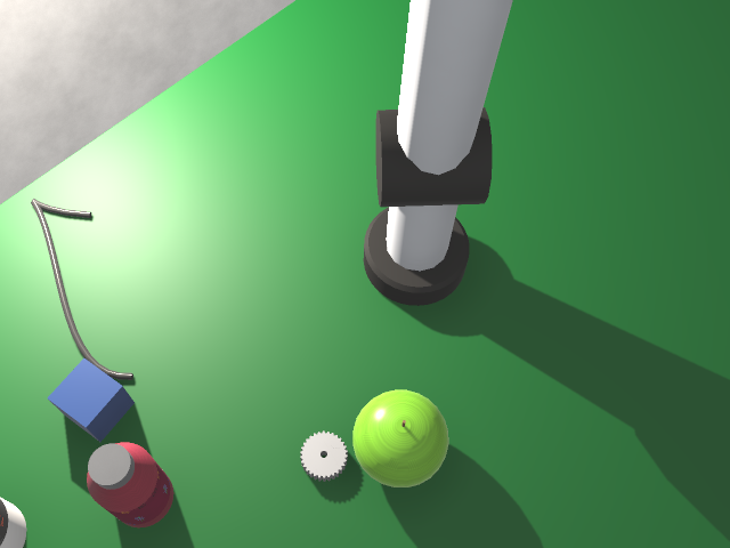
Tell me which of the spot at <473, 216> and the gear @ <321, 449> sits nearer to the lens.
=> the gear @ <321, 449>
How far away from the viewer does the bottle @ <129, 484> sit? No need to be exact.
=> around 582 mm
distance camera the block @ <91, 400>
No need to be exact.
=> around 660 mm
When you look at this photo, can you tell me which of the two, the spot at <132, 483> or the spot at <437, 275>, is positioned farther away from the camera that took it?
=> the spot at <437, 275>
